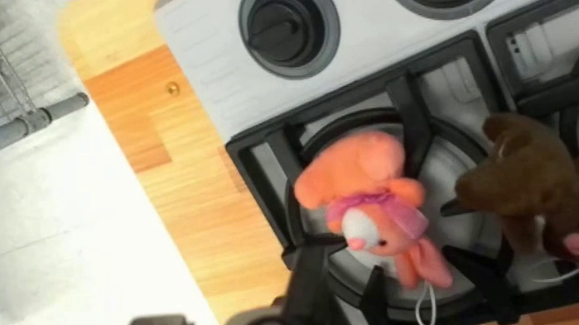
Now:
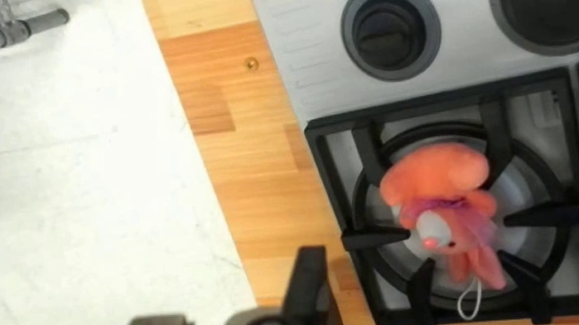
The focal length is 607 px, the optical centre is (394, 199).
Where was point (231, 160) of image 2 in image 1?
[175, 193]
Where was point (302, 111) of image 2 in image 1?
[225, 127]
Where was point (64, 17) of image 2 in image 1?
[83, 100]
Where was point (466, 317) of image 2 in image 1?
out of view
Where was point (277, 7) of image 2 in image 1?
[177, 22]
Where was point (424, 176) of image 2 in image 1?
[338, 170]
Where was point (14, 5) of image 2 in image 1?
[37, 96]
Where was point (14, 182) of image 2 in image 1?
[59, 265]
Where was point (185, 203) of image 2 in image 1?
hidden
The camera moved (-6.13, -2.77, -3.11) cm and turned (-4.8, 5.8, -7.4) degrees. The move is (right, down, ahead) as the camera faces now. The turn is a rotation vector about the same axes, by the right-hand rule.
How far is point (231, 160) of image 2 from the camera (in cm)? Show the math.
Same point in image 1: (175, 193)
Lens distortion: small
With the camera's turn undone = (175, 193) rotated by (4.8, -5.8, 7.4) degrees = (107, 107)
Shift in x = 107 - 231 = -124 px
Pixels from centre = 107 - 394 = -287 px
Depth = (focal length * move right - pixels from centre * move ahead) / shift = (607 * (-6.13) - (-287) * (-3.11)) / (-124) = (-3720.91 - 892.57) / (-124) = -4613.48 / (-124) = 37.2 cm
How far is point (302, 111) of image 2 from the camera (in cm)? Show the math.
Same point in image 1: (225, 127)
Lens distortion: small
With the camera's turn undone = (225, 127) rotated by (4.8, -5.8, 7.4) degrees = (168, 45)
Shift in x = 168 - 302 = -134 px
Pixels from centre = 168 - 394 = -226 px
Depth = (focal length * move right - pixels from centre * move ahead) / shift = (607 * (-6.13) - (-226) * (-3.11)) / (-134) = (-3720.91 - 702.86) / (-134) = -4423.77 / (-134) = 33.0 cm
